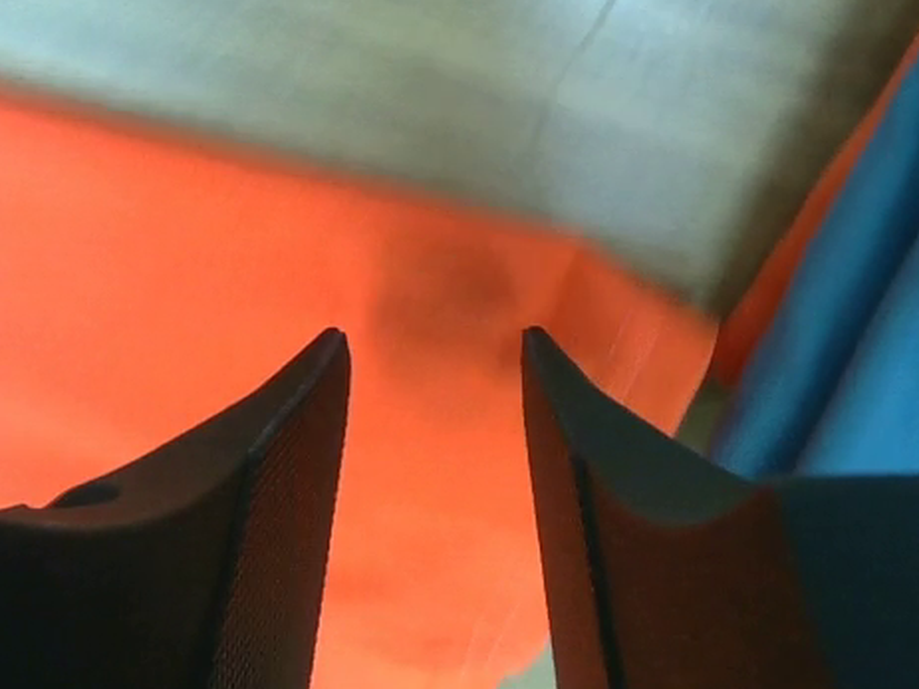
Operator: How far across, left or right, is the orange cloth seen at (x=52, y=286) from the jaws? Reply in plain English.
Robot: Relative to the jaws, the side-to-side position of the orange cloth seen at (x=52, y=286) is 0.078 metres left.
